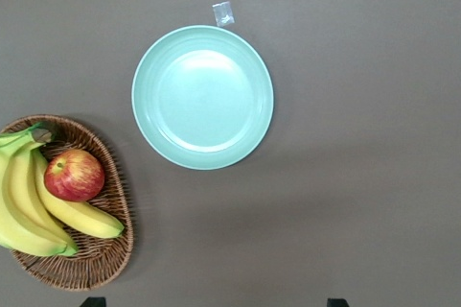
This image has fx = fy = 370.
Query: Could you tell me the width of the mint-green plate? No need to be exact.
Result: It measures about 20 cm.
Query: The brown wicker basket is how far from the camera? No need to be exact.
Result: Maybe 58 cm.
